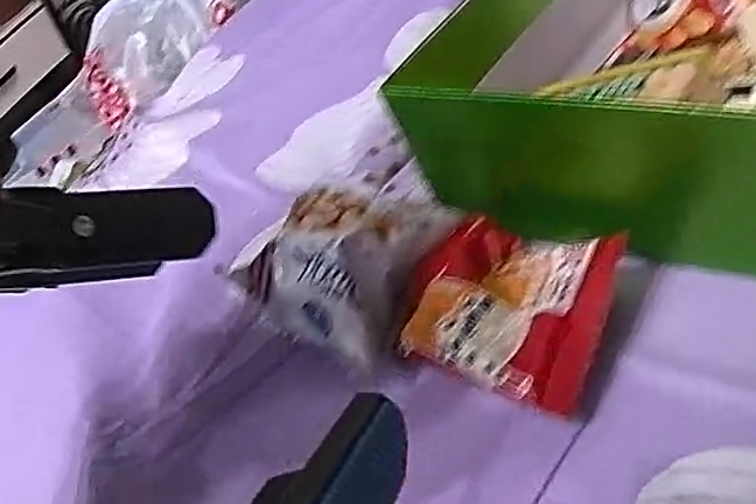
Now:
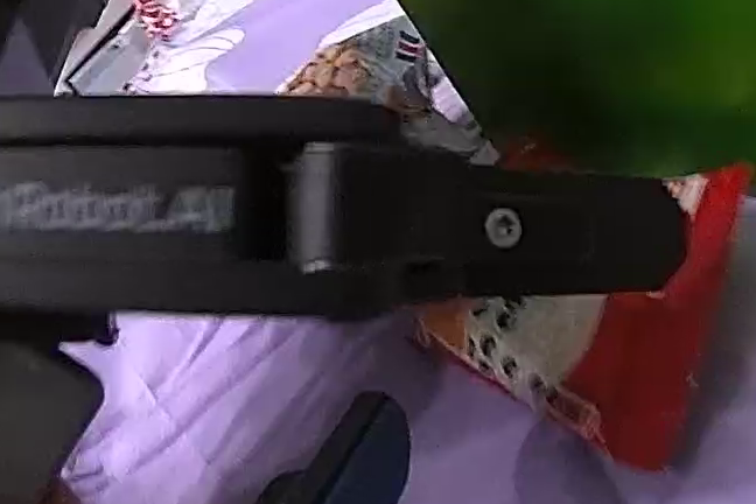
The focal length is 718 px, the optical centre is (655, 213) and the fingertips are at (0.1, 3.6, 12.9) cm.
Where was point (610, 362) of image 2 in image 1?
[537, 352]
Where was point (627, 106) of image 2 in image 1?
[546, 196]
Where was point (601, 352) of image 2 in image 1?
[530, 350]
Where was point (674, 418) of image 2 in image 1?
[579, 389]
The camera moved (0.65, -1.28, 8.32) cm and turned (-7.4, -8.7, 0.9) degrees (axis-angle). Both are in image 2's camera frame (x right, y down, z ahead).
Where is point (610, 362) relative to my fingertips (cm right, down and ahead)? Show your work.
In image 1: (537, 352)
Lens distortion: small
With the camera's turn undone = (537, 352) rotated by (7.4, 8.7, -0.9) degrees = (650, 257)
Parallax in y = 257 − 362 = -105 px
Pixels from centre = 257 − 213 = 44 px
Depth = (focal length × move down − pixels from centre × move ahead) ÷ parallax = (718 × (-1.28) − 44 × 8.32) ÷ (-105) = (-919.04 − 366.08) ÷ (-105) = -1285.12 ÷ (-105) = 12.2 cm
Right of the camera = (x − centre x) × depth ÷ focal length = (610 − 655) × 12.2 ÷ 718 = -0.8 cm
Down from the camera = (y − centre y) × depth ÷ focal length = (362 − 213) × 12.2 ÷ 718 = 2.5 cm
Offset = (right, down, depth) − fingertips = (-0.8, 2.5, 12.2) − (0.1, 3.6, 12.9) = (-0.9, -1.1, -0.7) cm
Between the fingers? maybe
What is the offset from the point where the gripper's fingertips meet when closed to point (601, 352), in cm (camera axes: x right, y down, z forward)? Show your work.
In image 1: (530, 350)
Lens distortion: small
With the camera's turn undone = (530, 350) rotated by (7.4, 8.7, -0.9) degrees = (643, 255)
Parallax in y = 255 − 352 = -97 px
Pixels from centre = 255 − 213 = 42 px
Depth = (focal length × move down − pixels from centre × move ahead) ÷ parallax = (718 × (-1.28) − 42 × 8.32) ÷ (-97) = (-919.04 − 349.44) ÷ (-97) = -1268.48 ÷ (-97) = 13.1 cm
Right of the camera = (x − centre x) × depth ÷ focal length = (601 − 655) × 13.1 ÷ 718 = -1.0 cm
Down from the camera = (y − centre y) × depth ÷ focal length = (352 − 213) × 13.1 ÷ 718 = 2.5 cm
Offset = (right, down, depth) − fingertips = (-1.0, 2.5, 13.1) − (0.1, 3.6, 12.9) = (-1.1, -1.1, 0.2) cm
Between the fingers? yes
